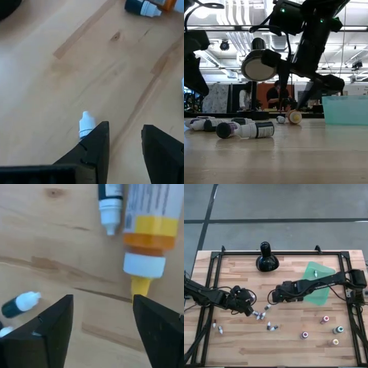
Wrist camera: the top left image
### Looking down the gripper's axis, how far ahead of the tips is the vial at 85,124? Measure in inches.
around 2.1in

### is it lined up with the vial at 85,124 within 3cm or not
no

